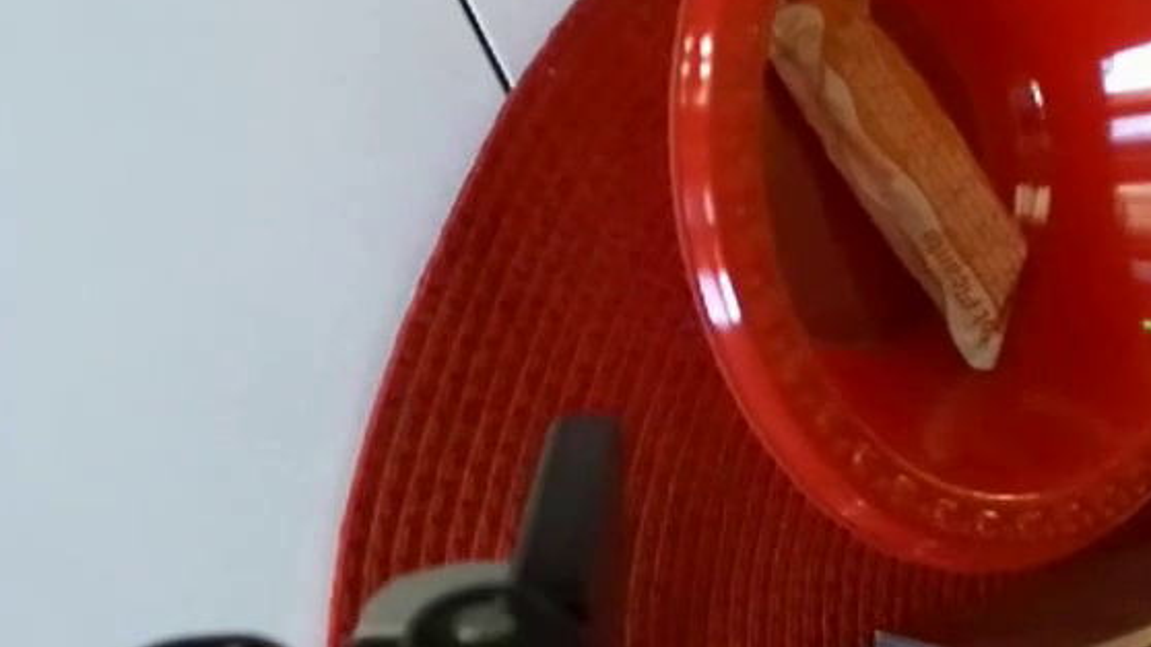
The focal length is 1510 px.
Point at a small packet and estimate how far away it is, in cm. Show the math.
Position in the image: (875, 116)
Opposite edges: (854, 193), (961, 136)
Apparent size = sqrt((961 - 854)^2 + (193 - 136)^2) = 121 px
True size: about 2.4 cm
Depth = focal length * true size / apparent size = 1510 * 2.4 / 121 = 30.0 cm
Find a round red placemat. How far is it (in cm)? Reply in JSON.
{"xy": [553, 332], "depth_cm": 25.9}
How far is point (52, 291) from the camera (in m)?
0.215
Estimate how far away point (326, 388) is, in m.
0.238
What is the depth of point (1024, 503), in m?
0.269
